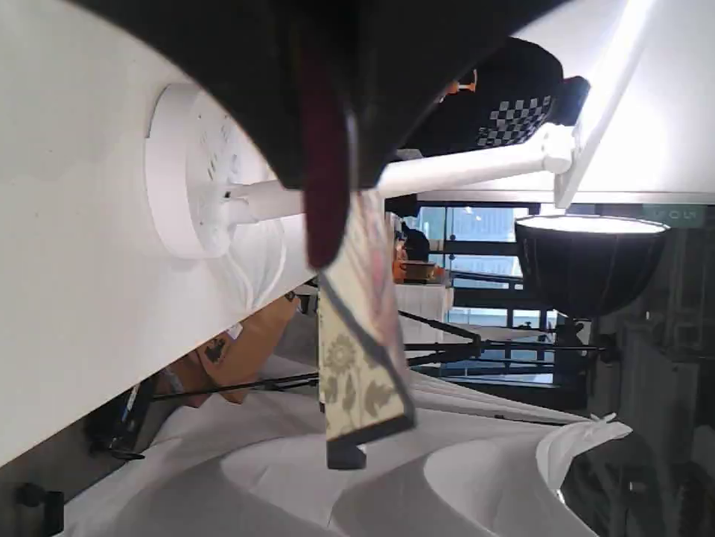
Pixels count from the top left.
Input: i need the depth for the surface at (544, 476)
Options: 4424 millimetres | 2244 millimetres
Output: 2244 millimetres
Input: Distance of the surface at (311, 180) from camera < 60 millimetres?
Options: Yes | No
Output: No
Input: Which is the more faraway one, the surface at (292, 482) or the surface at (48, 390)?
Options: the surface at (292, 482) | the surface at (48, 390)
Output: the surface at (292, 482)
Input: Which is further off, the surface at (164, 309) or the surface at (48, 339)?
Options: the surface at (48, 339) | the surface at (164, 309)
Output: the surface at (164, 309)
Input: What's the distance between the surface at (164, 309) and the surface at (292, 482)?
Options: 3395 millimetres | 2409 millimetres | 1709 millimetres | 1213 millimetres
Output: 1709 millimetres
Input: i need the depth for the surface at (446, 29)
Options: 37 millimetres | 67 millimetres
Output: 67 millimetres
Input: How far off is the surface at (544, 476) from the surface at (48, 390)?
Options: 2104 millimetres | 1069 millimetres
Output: 2104 millimetres
